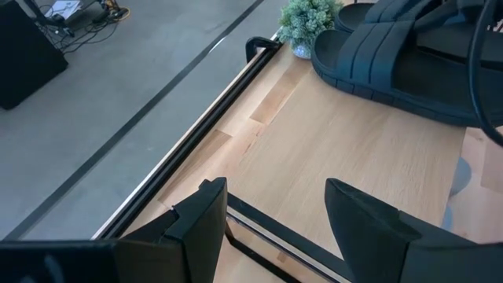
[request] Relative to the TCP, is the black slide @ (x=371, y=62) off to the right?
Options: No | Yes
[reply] Yes
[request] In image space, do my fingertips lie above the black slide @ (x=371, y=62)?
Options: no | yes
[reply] no
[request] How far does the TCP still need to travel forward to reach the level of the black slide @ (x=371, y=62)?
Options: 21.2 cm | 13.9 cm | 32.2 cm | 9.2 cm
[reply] 21.2 cm
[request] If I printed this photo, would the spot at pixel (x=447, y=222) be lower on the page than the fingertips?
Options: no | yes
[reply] yes
